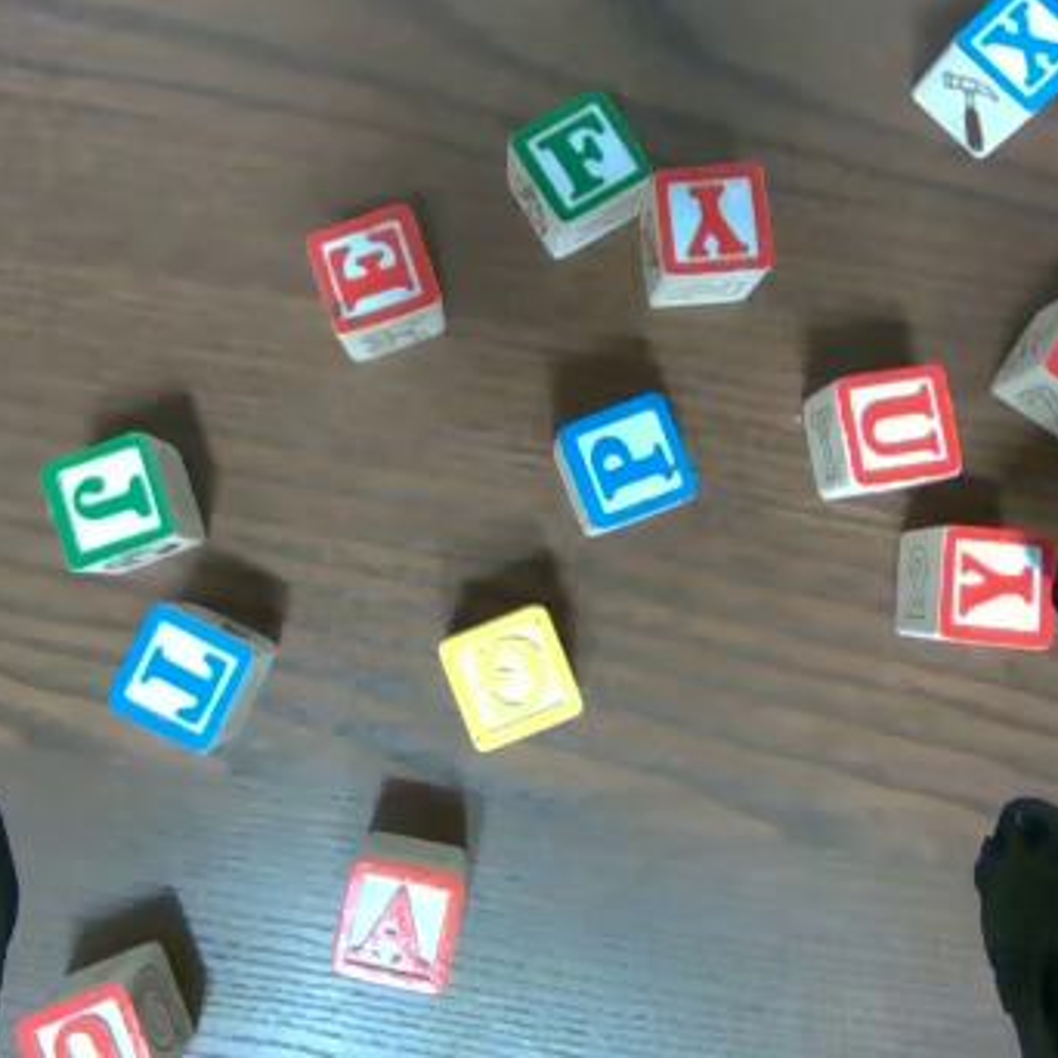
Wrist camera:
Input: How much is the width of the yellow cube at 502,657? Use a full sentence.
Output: The yellow cube at 502,657 has a width of 3.0cm.
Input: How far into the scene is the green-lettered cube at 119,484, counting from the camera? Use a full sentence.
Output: The camera depth at the green-lettered cube at 119,484 is 26.6cm.
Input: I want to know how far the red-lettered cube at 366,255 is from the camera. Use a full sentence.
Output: The red-lettered cube at 366,255 has a depth from the camera of 27.2cm.
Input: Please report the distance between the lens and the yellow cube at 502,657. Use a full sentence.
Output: The yellow cube at 502,657 lies at roughly 26.2cm from the camera.
